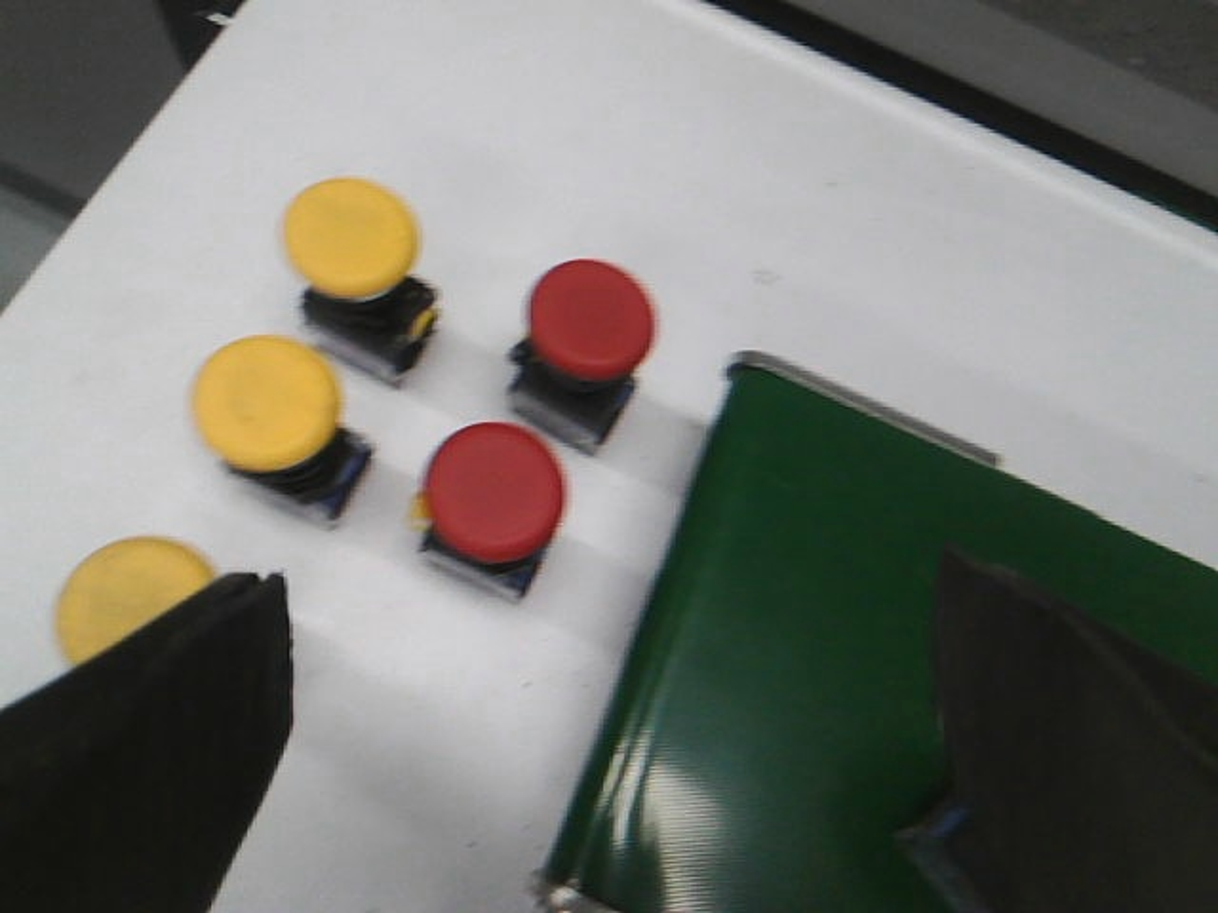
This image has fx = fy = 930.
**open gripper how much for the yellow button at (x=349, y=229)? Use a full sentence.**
In reality, the yellow button at (x=349, y=229) is 3.8 cm wide.

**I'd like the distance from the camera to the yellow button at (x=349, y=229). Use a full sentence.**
The yellow button at (x=349, y=229) lies at roughly 26.8 cm from the camera.

